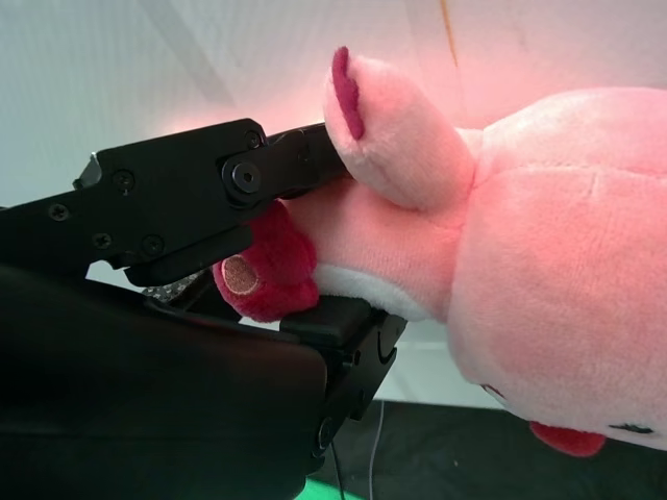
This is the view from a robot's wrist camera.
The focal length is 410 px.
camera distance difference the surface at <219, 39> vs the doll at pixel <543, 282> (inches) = 2.6
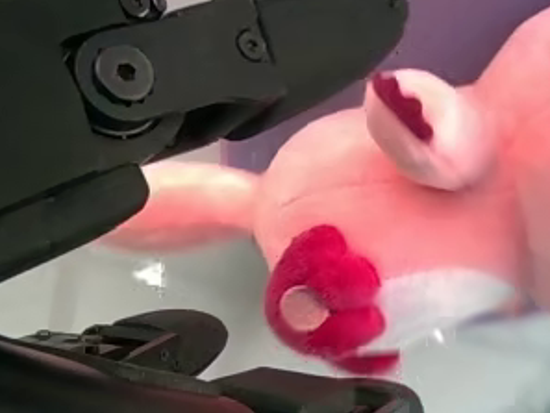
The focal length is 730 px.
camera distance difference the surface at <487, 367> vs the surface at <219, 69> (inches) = 11.8
